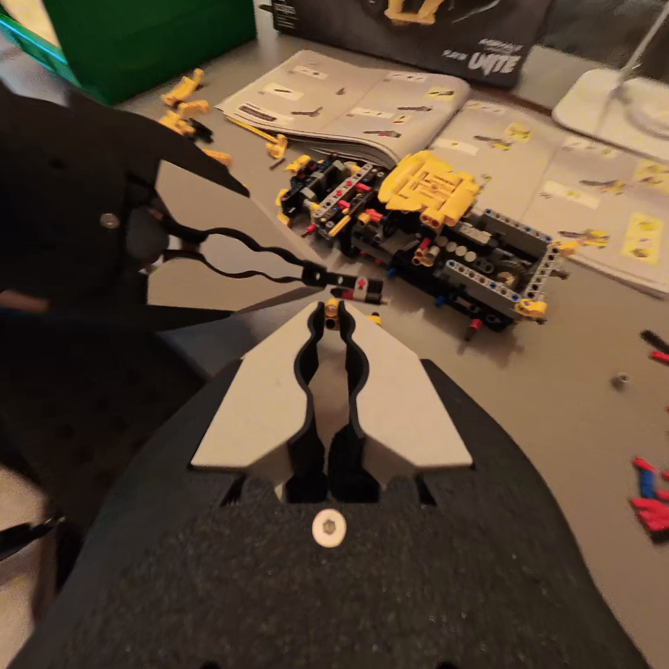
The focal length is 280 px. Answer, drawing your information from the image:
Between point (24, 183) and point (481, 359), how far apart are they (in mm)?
264

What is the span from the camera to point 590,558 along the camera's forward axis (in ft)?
0.536

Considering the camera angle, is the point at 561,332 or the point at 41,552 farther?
the point at 561,332

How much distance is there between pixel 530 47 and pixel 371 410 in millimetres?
505

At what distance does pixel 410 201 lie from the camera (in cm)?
19.8

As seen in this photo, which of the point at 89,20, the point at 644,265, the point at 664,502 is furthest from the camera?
the point at 89,20

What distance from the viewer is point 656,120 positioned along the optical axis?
333 mm

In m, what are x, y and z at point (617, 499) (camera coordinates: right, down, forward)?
(0.178, 0.104, 0.176)

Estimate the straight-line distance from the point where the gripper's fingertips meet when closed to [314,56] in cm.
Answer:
48.0

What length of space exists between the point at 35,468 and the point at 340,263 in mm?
249

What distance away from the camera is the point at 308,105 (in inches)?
14.15

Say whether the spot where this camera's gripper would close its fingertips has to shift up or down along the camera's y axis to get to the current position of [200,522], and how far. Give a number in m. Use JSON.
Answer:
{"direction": "down", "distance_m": 0.049}

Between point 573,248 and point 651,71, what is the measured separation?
2.808 meters

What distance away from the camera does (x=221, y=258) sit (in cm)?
25.9

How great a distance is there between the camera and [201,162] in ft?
0.434

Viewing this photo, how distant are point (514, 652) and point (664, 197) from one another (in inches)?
17.43

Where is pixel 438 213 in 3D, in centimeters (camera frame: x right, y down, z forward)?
(7.2, -8.4, 19.3)

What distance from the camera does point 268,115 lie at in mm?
349

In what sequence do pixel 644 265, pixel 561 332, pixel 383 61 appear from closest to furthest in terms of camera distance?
pixel 561 332 → pixel 644 265 → pixel 383 61

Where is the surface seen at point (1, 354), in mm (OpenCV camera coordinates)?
(-229, 14, 193)

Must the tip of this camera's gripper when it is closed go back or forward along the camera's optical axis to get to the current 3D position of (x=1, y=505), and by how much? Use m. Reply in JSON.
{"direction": "forward", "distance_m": 0.021}

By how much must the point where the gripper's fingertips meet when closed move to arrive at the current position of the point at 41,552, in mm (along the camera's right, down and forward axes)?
(-161, 136, 3)

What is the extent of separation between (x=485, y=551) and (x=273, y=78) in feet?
1.751

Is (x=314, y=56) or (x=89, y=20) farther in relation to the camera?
(x=314, y=56)

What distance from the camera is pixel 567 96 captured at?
0.368m

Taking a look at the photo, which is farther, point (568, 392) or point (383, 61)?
point (383, 61)

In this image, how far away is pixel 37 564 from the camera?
15.3 cm
